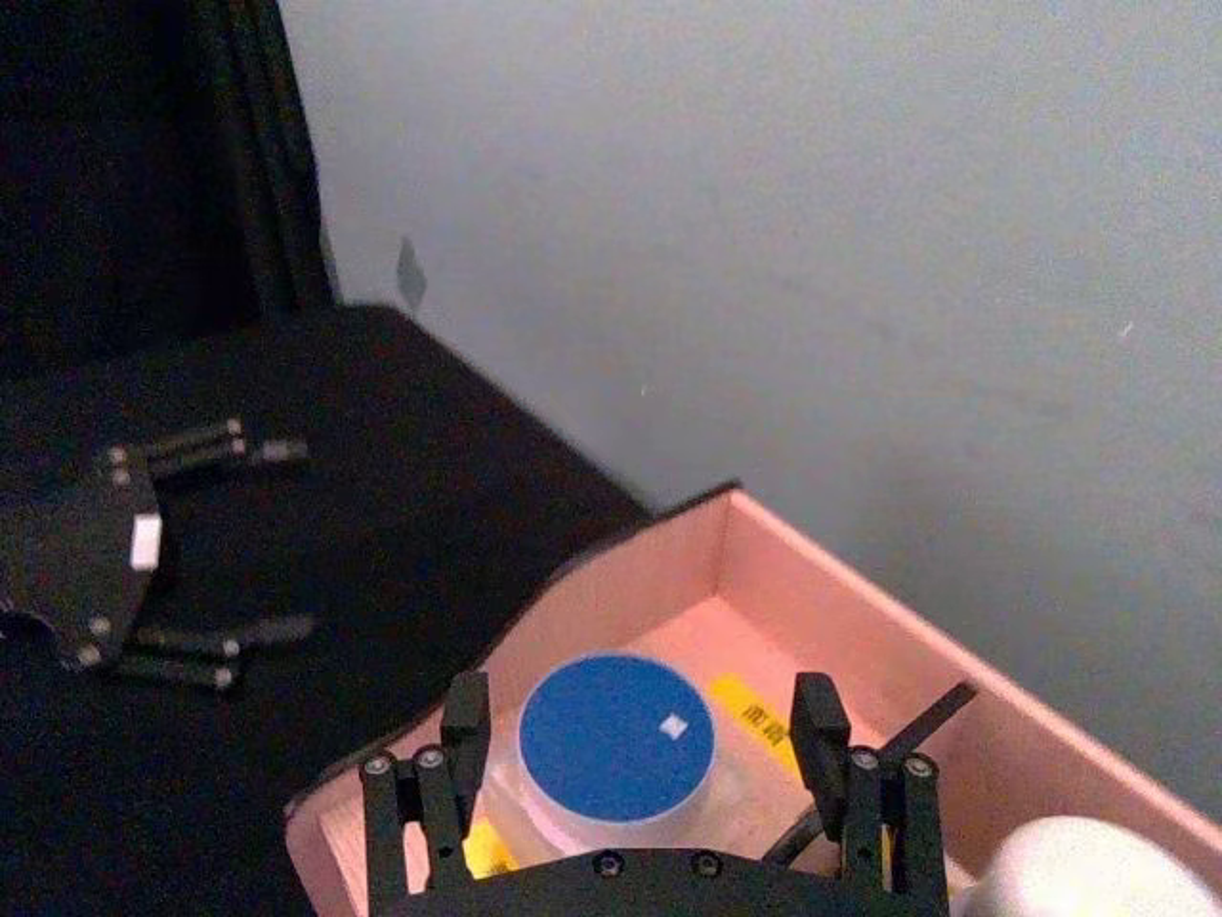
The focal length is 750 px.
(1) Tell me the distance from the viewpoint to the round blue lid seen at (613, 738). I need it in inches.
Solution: 7.9 in
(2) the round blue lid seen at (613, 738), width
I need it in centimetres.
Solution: 5.2 cm
